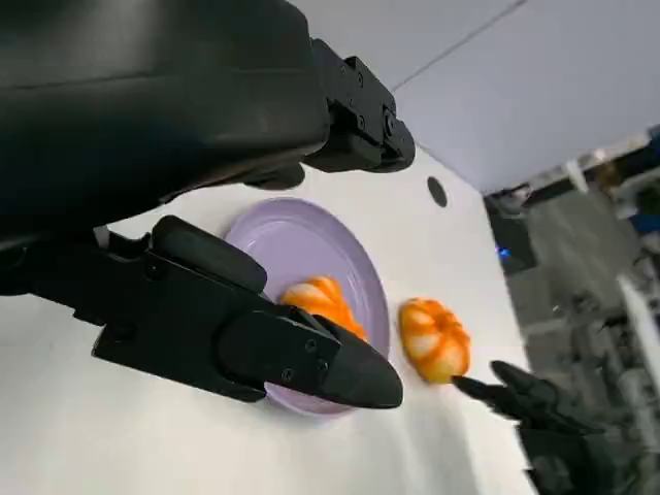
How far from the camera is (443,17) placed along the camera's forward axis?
0.45m

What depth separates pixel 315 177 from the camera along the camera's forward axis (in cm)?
45.6

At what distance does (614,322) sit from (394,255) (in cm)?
255.2

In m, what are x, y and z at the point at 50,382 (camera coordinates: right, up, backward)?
(-0.162, -0.076, -0.227)

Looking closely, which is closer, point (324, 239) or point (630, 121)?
point (324, 239)

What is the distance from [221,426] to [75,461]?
90 mm

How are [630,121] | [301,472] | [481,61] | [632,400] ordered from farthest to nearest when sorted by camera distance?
[632,400] → [630,121] → [481,61] → [301,472]

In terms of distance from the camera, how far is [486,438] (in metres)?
0.51

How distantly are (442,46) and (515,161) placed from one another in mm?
286

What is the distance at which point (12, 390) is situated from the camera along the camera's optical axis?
21.5 cm

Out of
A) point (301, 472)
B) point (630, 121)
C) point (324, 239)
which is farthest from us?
point (630, 121)

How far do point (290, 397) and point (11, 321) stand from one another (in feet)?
0.60

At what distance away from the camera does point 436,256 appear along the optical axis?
586 mm

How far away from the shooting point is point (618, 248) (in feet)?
10.89

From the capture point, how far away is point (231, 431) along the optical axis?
28.9 centimetres

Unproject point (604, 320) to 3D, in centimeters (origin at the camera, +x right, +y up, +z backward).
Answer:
(164.1, -43.5, -245.1)

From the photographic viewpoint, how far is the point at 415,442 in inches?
16.39

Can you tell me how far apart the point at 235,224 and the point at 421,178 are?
14.94 inches

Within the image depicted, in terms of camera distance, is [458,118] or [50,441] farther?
[458,118]

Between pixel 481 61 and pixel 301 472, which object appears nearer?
pixel 301 472

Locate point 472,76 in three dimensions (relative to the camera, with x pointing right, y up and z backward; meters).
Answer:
(0.181, 0.228, -0.532)

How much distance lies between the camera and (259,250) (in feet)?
1.18

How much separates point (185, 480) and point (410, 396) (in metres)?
0.25
